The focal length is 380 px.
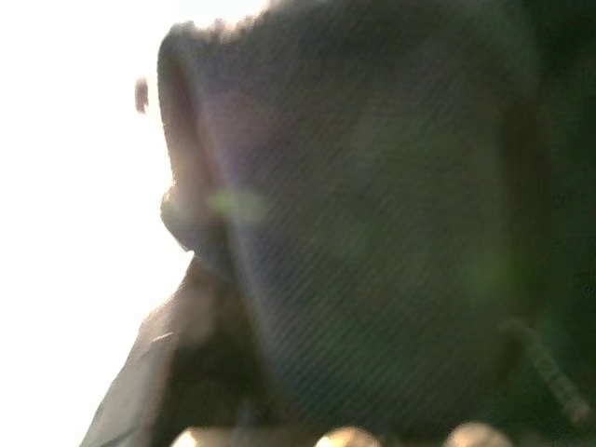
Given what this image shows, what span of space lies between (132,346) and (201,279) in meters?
0.014

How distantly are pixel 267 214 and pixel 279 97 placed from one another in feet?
0.051

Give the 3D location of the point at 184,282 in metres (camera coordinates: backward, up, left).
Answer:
(-0.059, -0.010, 0.018)

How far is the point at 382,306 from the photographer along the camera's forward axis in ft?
0.165

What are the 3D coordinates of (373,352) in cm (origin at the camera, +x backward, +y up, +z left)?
(-5.1, -1.8, -1.0)

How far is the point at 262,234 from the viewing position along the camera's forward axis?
5.2 centimetres

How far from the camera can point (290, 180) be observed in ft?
0.165

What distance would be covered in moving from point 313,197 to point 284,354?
0.073 ft

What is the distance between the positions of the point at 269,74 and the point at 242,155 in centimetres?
1.1

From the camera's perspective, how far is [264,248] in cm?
5.2

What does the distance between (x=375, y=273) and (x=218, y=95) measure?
0.104ft

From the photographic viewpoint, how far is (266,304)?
5.3 cm

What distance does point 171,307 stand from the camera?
58mm

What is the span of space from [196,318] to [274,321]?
0.045 feet

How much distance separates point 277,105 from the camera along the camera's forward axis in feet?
0.164

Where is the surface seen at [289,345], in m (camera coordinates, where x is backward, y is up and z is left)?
(-0.053, -0.017, 0.001)

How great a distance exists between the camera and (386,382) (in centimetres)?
5.2

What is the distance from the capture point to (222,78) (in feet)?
0.167
